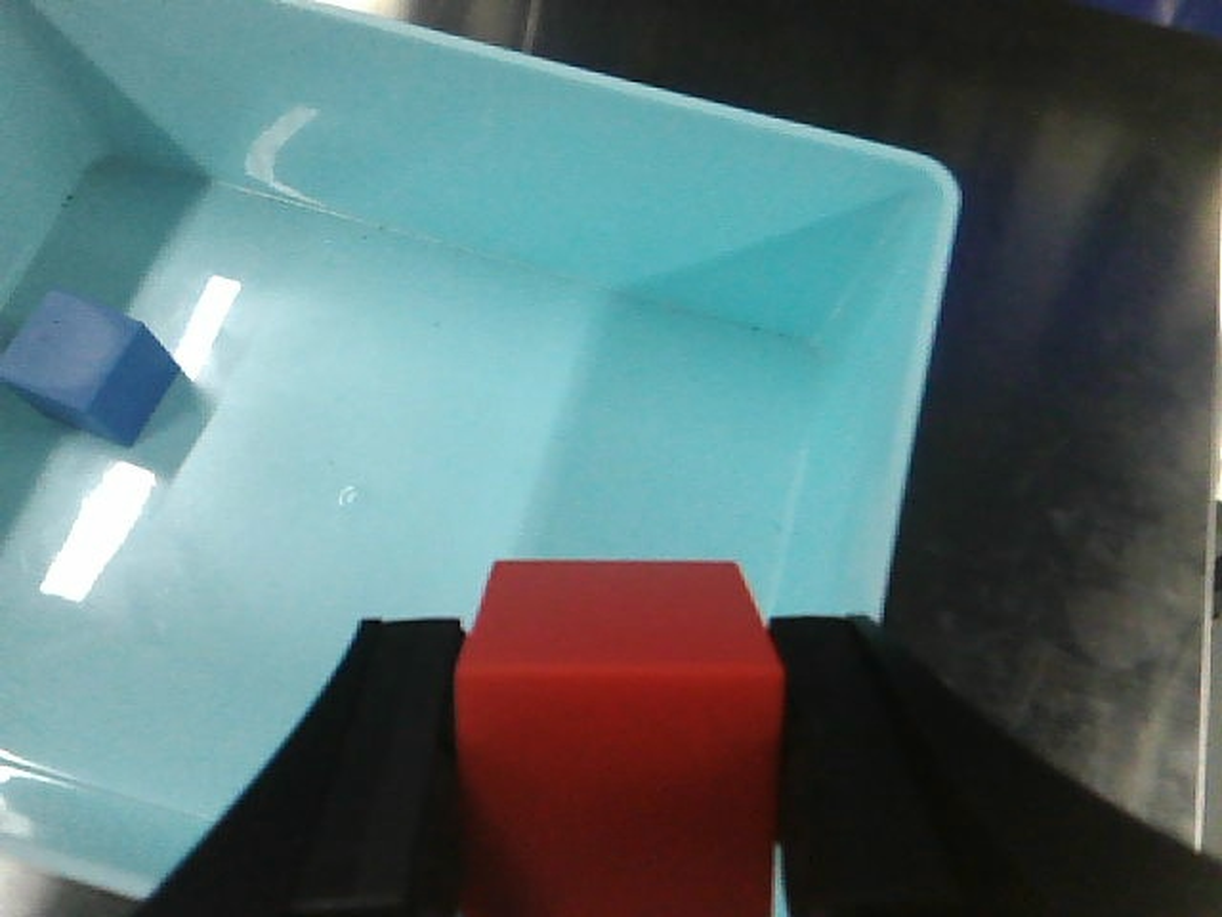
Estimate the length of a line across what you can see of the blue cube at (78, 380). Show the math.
Actual size ≈ 4.1 cm
Edge pixels: (55, 417), (120, 314)
Size in pixels = √((120 - 55)² + (417 - 314)²) = 122 px
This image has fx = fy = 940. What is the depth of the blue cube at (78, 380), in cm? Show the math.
Depth = focal length · actual size / size in pixels = 940 · 4.1 / 122 = 31.6 cm
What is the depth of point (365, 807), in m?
0.081
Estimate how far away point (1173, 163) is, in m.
0.414
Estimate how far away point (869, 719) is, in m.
0.092
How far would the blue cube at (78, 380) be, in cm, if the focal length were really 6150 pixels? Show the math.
Depth = focal length · actual size / size in pixels = 6150 · 4.1 / 122 = 206.7 cm
